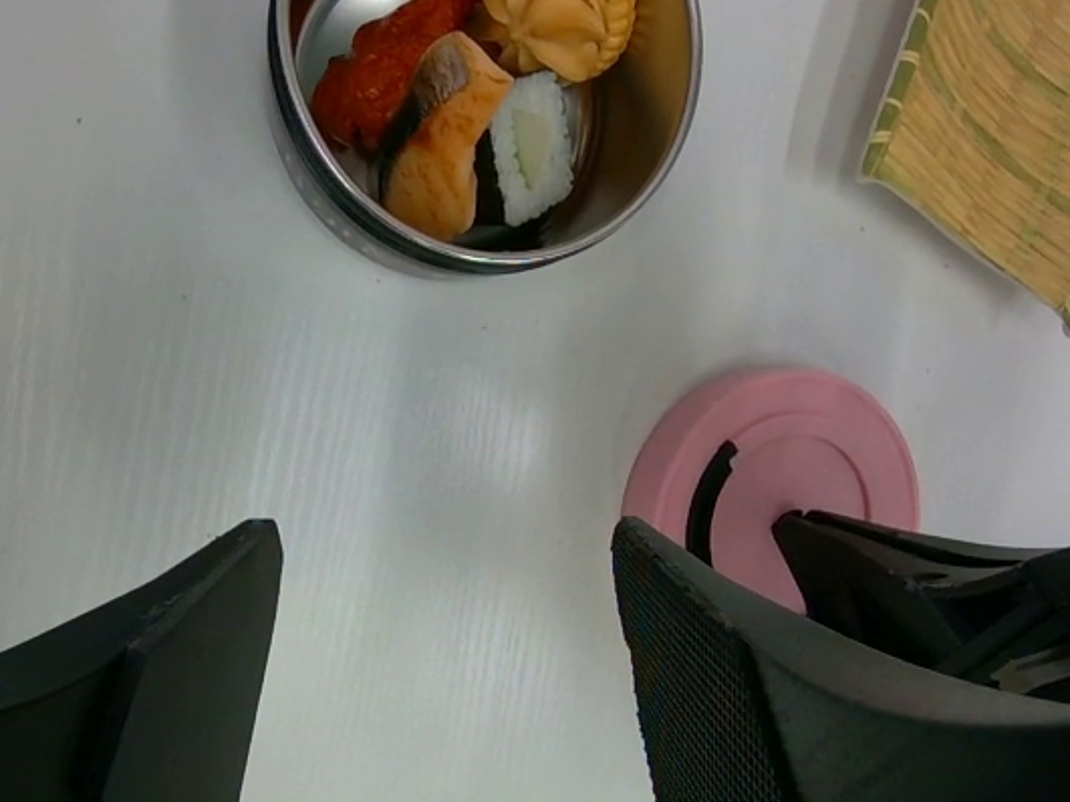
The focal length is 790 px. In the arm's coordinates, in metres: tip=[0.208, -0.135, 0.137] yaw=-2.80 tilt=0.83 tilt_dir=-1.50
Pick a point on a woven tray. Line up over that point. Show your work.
Woven tray: at (970, 142)
Going straight down, the gripper lands at: (341, 465)
Error right in the picture ≈ 0.238 m
Error up in the picture ≈ 0.119 m
Picture right, in the arm's axes = (cos(yaw), sin(yaw)) = (cos(-2.80), sin(-2.80)) = (-0.942, -0.335)
Picture up, in the arm's axes = (-sin(yaw), cos(yaw)) = (0.335, -0.942)
Move = error right × picture right + error up × picture up = 0.238 × (-0.942, -0.335) + 0.119 × (0.335, -0.942) = (-0.184, -0.192) m
New position = tip + move = (0.208, -0.135) + (-0.184, -0.192) = (0.024, -0.327) m
Distance to move = √((-0.184)² + (-0.192)²) = 0.266 m
Lined up to begin with (within 0.02 m)? 0.266 ≥ 0.02, so no
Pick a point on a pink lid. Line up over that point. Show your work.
Pink lid: at (817, 446)
Going straight down, the gripper lands at: (341, 465)
Error right in the picture ≈ 0.178 m
Error up in the picture ≈ 0.003 m
Picture right, in the arm's axes = (cos(yaw), sin(yaw)) = (cos(-2.80), sin(-2.80)) = (-0.942, -0.335)
Picture up, in the arm's axes = (-sin(yaw), cos(yaw)) = (0.335, -0.942)
Move = error right × picture right + error up × picture up = 0.178 × (-0.942, -0.335) + 0.003 × (0.335, -0.942) = (-0.167, -0.062) m
New position = tip + move = (0.208, -0.135) + (-0.167, -0.062) = (0.041, -0.197) m
Distance to move = √((-0.167)² + (-0.062)²) = 0.178 m
Lined up to begin with (within 0.02 m)? 0.178 ≥ 0.02, so no
